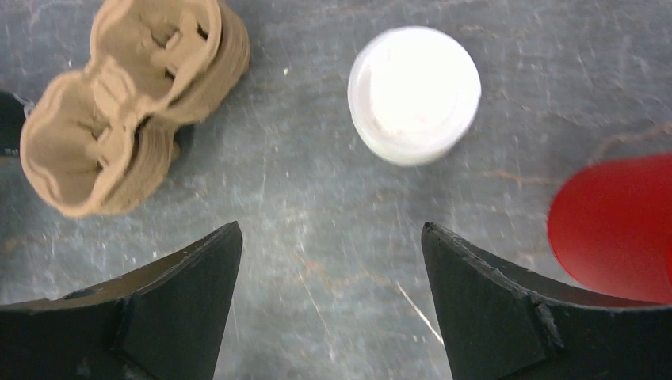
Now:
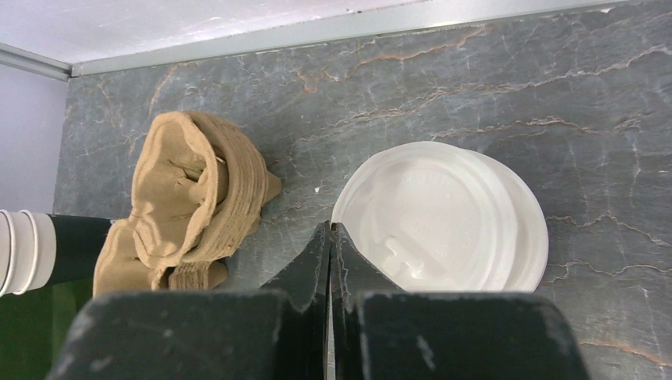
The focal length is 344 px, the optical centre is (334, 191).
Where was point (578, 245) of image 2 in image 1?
[483, 112]
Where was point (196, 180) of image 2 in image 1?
[162, 44]
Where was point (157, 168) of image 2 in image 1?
[125, 19]
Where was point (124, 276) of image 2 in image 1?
[59, 144]
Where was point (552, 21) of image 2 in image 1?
out of view
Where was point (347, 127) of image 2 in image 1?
[318, 18]
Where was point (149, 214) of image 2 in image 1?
[116, 65]
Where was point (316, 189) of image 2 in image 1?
[284, 71]
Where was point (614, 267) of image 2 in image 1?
[502, 125]
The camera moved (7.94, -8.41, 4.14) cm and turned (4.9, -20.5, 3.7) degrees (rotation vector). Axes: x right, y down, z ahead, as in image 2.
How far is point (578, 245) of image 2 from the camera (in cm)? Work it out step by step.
In image 1: (483, 112)
Lens distortion: small
Corrected for the turn = (483, 112) rotated by (-4.9, 20.5, -3.7) degrees = (653, 110)
Disparity in y = 110 - 245 = -135 px
Pixels from centre = 110 - 191 = -81 px
Depth = (focal length · move down - pixels from centre · move ahead) / disparity = (344 · (-8.41) - (-81) · 4.14) / (-135) = (-2893.04 - (-335.34)) / (-135) = -2557.7 / (-135) = 18.9 cm
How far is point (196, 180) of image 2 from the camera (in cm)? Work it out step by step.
In image 1: (162, 44)
Lens distortion: small
Corrected for the turn = (162, 44) rotated by (-4.9, 20.5, -3.7) degrees = (293, 97)
Disparity in x = 293 - 196 = 97 px
Pixels from centre = 293 - 334 = -41 px
Depth = (focal length · move right - pixels from centre · move ahead) / disparity = (344 · 7.94 - (-41) · 4.14) / 97 = (2731.36 - (-169.74)) / 97 = 2901.1 / 97 = 29.9 cm
